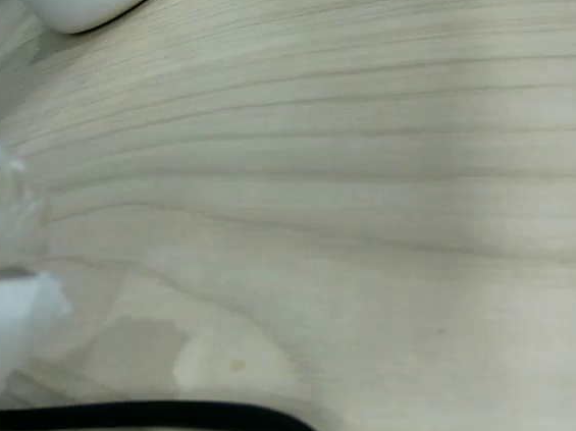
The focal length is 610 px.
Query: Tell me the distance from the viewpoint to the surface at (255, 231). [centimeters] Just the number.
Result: 10.2
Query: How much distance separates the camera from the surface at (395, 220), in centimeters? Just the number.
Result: 9.0
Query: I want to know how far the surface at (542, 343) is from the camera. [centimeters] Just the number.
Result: 6.8
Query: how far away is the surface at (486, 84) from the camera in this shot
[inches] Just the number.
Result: 3.9
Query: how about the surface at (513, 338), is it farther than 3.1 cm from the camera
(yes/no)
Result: yes
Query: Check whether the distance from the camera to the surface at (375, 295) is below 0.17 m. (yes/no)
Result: yes
